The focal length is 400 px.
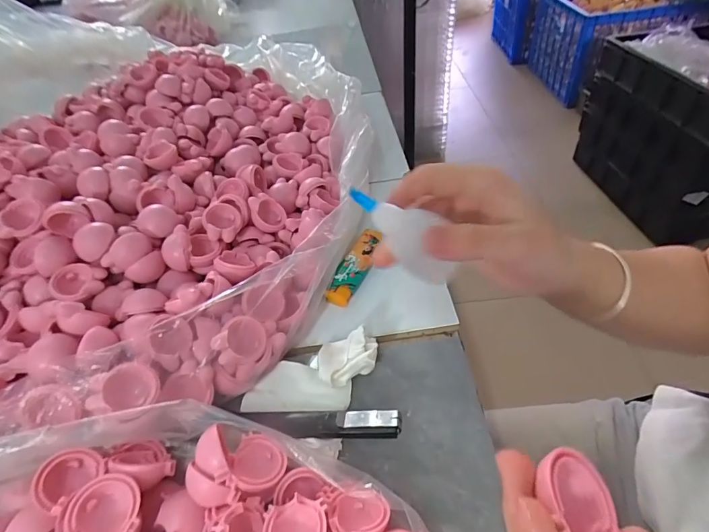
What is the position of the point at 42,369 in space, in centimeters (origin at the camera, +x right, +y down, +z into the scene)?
(-18.3, 6.0, 23.6)

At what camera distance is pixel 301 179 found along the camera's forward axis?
0.368 m

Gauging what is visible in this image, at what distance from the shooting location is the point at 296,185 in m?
0.364

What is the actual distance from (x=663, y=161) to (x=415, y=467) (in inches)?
57.64

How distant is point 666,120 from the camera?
122.7 centimetres

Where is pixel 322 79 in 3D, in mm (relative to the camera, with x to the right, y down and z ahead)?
(-39, -226, 490)

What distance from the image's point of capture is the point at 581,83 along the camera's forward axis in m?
2.009

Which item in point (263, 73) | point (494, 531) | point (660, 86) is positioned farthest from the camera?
point (660, 86)

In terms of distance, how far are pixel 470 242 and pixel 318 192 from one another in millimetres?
171

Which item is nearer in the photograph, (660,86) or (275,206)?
(275,206)

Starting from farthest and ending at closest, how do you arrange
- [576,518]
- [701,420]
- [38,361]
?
1. [701,420]
2. [38,361]
3. [576,518]

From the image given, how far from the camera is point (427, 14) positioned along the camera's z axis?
1.431m

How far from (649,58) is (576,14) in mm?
1009

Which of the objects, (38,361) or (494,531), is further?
(38,361)

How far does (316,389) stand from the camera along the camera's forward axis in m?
0.258

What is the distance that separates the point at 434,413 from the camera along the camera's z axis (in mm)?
246

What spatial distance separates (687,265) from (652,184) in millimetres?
1205

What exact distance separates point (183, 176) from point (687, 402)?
0.495 metres

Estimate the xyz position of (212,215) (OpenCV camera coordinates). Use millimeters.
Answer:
(-112, -40, 319)

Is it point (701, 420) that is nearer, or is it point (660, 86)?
point (701, 420)

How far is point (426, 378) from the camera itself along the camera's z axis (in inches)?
10.36

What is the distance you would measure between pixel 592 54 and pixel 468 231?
2.254 meters

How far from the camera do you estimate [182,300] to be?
0.838 feet
